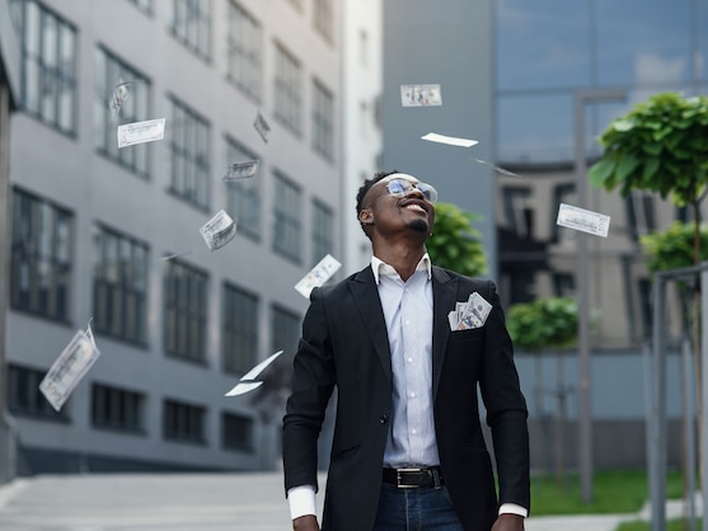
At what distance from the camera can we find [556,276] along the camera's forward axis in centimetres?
3222

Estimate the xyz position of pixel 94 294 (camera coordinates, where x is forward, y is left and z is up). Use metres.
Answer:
(44.64, 6.66, -0.73)

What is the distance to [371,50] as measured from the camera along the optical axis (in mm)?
70070

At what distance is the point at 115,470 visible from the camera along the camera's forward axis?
149ft

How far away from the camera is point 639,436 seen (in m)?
32.1

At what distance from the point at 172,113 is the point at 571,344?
23060 millimetres

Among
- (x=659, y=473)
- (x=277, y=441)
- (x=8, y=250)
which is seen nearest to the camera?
(x=659, y=473)

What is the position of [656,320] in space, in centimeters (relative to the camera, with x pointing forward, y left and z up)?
(1237, -215, -39)

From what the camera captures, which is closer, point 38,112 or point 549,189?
point 549,189

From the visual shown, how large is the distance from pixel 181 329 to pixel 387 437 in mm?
46291

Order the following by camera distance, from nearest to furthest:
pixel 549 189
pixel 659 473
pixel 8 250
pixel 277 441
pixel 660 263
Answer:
pixel 659 473 < pixel 660 263 < pixel 549 189 < pixel 8 250 < pixel 277 441

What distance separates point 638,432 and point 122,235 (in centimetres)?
1877

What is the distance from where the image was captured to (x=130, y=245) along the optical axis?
1856 inches

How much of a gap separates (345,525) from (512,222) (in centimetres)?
2759

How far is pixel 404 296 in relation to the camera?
17.2 feet

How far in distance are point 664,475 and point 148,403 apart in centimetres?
3648

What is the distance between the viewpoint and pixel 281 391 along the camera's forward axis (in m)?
54.2

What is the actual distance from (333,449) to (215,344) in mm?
48556

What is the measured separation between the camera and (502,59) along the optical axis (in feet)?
107

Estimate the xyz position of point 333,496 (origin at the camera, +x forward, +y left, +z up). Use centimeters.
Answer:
(511, 6, -68)

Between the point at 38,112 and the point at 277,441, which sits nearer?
the point at 38,112

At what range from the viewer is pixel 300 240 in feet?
202

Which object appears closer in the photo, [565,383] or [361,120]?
[565,383]
